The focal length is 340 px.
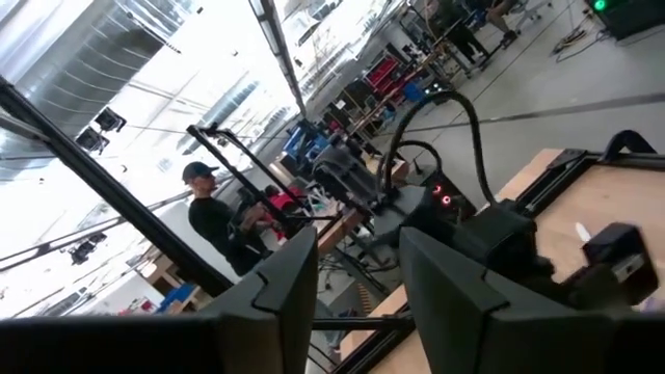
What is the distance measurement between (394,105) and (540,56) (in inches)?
79.35

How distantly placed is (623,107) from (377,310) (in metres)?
2.393

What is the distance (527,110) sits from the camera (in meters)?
3.293

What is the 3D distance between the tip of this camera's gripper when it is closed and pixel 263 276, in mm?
46

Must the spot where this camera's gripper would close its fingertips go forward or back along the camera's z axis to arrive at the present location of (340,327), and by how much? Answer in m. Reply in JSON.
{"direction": "forward", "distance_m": 0.600}

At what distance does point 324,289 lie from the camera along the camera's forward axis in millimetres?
3741

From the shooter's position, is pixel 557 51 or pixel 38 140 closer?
pixel 38 140

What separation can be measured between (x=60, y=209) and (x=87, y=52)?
2.414m

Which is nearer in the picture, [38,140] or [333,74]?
[38,140]

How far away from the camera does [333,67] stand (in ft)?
16.725

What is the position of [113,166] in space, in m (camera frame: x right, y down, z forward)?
(-2.740, -0.218, 4.237)

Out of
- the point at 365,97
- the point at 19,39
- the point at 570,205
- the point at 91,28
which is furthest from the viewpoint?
the point at 365,97

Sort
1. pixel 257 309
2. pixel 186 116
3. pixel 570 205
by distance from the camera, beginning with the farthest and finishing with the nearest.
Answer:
pixel 186 116 → pixel 570 205 → pixel 257 309

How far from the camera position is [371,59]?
515.5 cm

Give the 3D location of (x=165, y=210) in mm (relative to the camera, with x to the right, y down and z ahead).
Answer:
(-2400, 382, 4892)

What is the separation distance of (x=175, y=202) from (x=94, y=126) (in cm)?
174.0

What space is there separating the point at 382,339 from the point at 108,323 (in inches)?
31.33

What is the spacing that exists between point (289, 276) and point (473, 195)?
9.839 ft

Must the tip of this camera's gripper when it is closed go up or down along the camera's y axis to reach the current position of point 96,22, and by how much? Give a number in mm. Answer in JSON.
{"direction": "up", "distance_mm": 1031}

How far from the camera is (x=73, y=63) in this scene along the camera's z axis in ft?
7.149

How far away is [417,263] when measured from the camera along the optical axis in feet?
0.299

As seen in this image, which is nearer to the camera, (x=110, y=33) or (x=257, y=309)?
(x=257, y=309)

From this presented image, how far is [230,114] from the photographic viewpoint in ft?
16.542

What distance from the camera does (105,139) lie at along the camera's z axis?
361.0cm

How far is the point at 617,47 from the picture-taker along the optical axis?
2.870 m

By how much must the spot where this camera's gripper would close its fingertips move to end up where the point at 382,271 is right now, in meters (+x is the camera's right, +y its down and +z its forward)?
(0.343, 0.578, 2.191)

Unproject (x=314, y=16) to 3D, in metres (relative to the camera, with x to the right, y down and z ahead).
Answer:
(-0.244, -2.478, 4.967)
